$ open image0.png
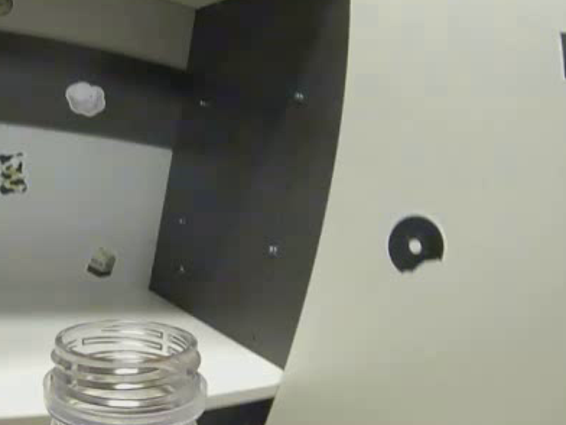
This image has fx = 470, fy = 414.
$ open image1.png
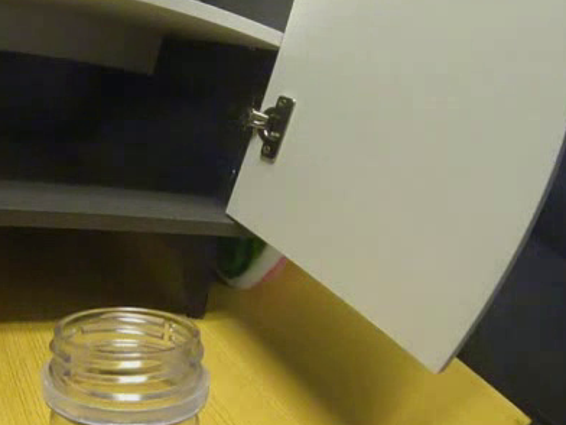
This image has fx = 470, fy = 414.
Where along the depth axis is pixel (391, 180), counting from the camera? 0.28 metres.
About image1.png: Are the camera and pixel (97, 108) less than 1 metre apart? Yes.
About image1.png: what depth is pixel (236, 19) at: 0.33 metres.
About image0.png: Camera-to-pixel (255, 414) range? 0.35 metres.
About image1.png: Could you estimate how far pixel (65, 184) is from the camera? 0.33 metres.
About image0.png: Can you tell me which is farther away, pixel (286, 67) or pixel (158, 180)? Pixel (158, 180).
